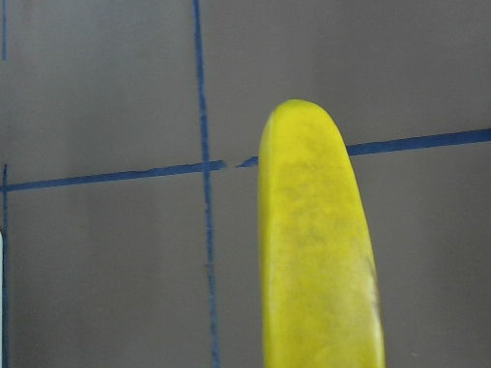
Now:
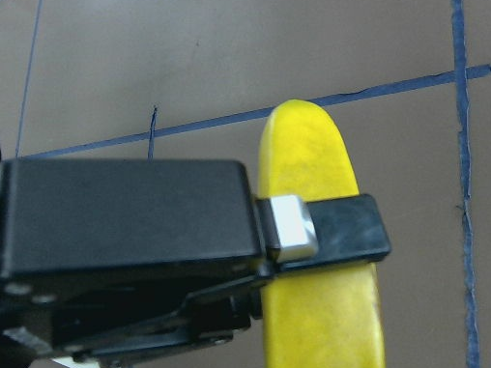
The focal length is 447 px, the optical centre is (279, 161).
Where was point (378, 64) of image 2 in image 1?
[157, 150]
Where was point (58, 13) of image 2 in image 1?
out of view
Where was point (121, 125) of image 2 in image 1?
out of view
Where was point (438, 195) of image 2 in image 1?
[194, 256]
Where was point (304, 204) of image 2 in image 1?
moved
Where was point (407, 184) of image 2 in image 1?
[177, 246]
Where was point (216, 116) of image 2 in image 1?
[52, 178]
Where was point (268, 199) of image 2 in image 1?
moved
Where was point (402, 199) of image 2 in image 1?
[174, 258]
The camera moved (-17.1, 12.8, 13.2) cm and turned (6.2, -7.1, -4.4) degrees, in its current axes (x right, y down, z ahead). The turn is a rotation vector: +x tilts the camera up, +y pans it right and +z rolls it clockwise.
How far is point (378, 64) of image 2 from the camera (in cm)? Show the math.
In image 1: (157, 150)
Lens distortion: small
With the camera's turn undone = (157, 150) rotated by (-6.2, 7.1, 4.4) degrees = (214, 191)
Disparity in x = 214 − 378 = -164 px
Pixels from centre = 214 − 279 = -65 px
Depth = (focal length × move right − pixels from centre × move ahead) ÷ disparity = (447 × (-17.1) − (-65) × 13.2) ÷ (-164) = (-7643.7 − (-858)) ÷ (-164) = -6785.7 ÷ (-164) = 41.4 cm
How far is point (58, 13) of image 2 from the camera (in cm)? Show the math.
In image 1: out of view, so can't triangulate
Depth ≈ 84.2 cm
